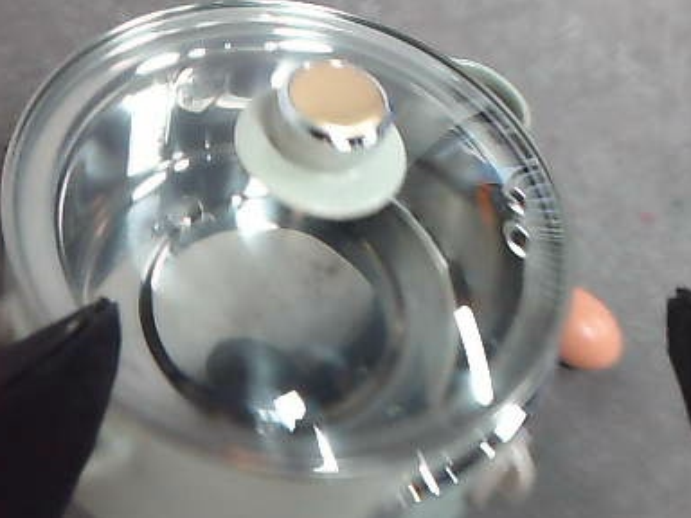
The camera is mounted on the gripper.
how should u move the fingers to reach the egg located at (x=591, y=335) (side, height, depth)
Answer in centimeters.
right: 11.5, down: 19.5, forward: 29.7
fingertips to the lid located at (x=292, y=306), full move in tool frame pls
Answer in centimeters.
left: 5.8, down: 17.0, forward: 28.8
